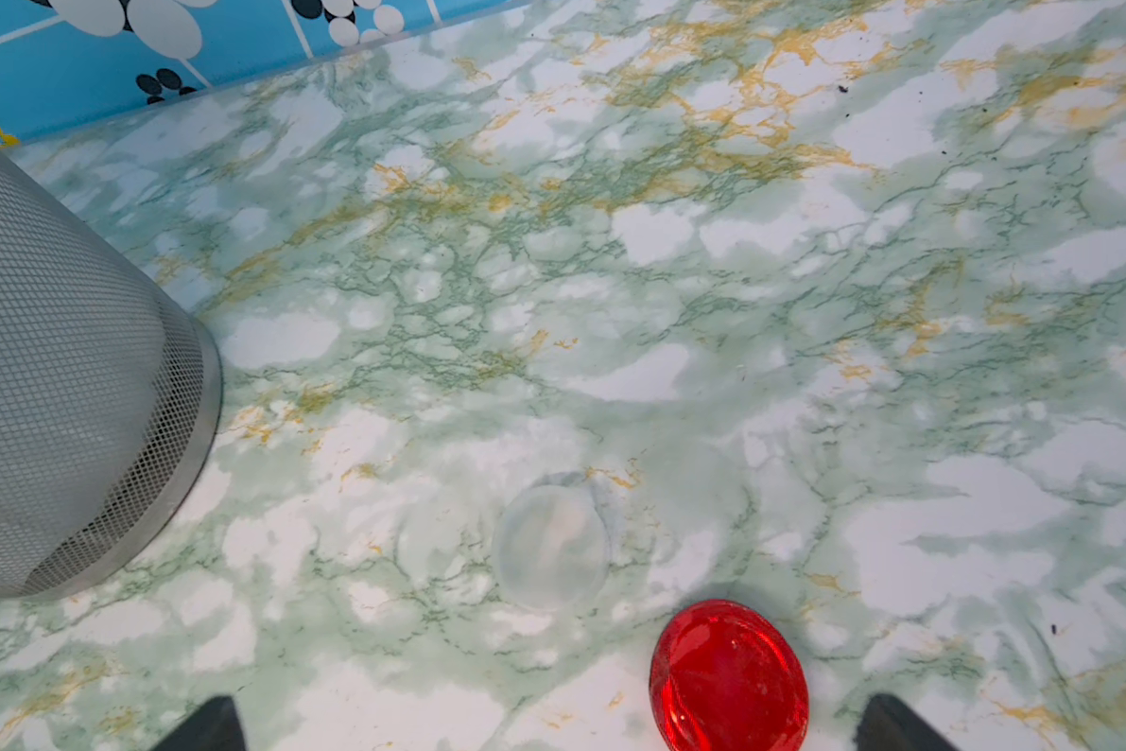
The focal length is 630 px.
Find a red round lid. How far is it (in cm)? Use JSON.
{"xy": [728, 684], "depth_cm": 25.6}
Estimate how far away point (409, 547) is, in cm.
32.3
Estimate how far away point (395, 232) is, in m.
0.419
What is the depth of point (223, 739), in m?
0.090
